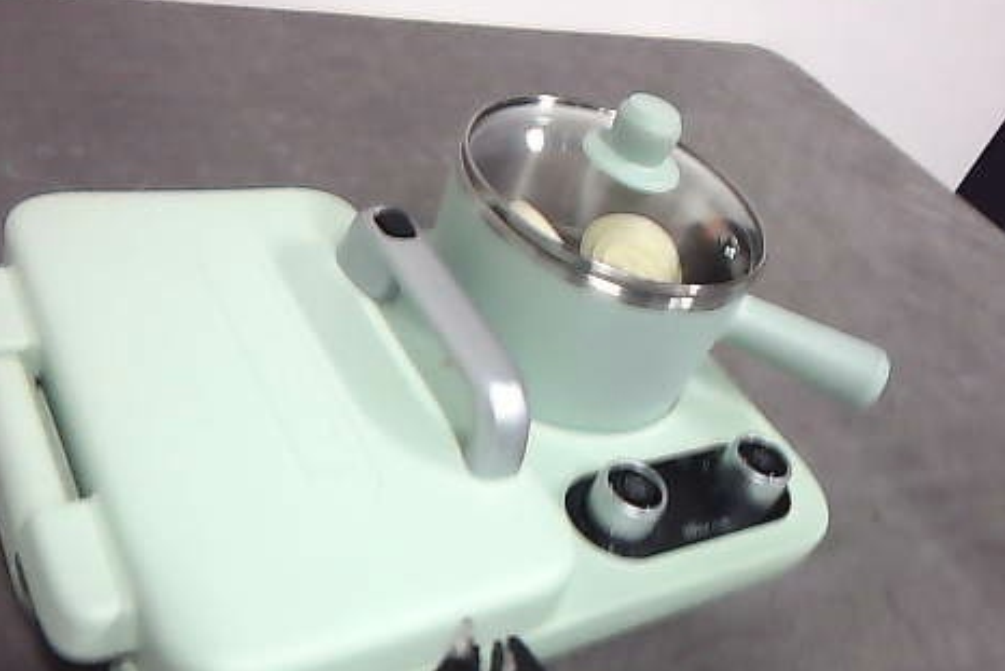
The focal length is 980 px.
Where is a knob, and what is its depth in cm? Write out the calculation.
Location: (628, 495)
Opposite edges: (599, 528), (655, 471)
Apparent span = sqrt((655 - 599)^2 + (528 - 471)^2) = 80 px
Physical span ≈ 3.7 cm
Depth = focal length * physical span / apparent span = 980 * 3.7 / 80 = 45.3 cm
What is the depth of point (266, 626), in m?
0.32
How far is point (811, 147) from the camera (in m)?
0.98
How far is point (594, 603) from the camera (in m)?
0.40
